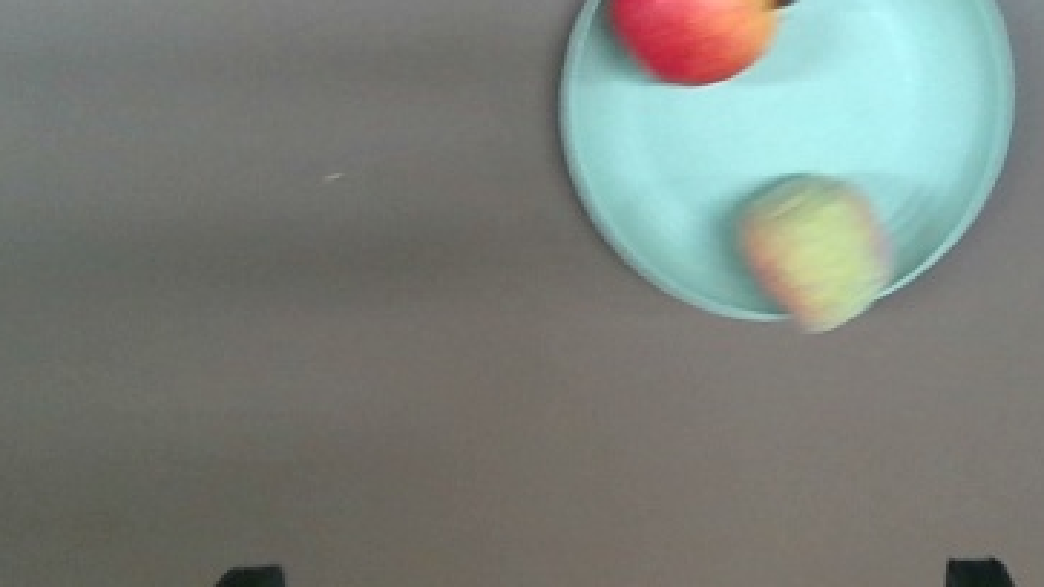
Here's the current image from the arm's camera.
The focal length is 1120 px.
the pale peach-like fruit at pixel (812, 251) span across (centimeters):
7
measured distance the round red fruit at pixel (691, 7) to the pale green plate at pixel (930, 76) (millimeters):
140
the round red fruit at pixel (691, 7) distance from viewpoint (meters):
0.52
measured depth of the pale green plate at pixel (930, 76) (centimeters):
58
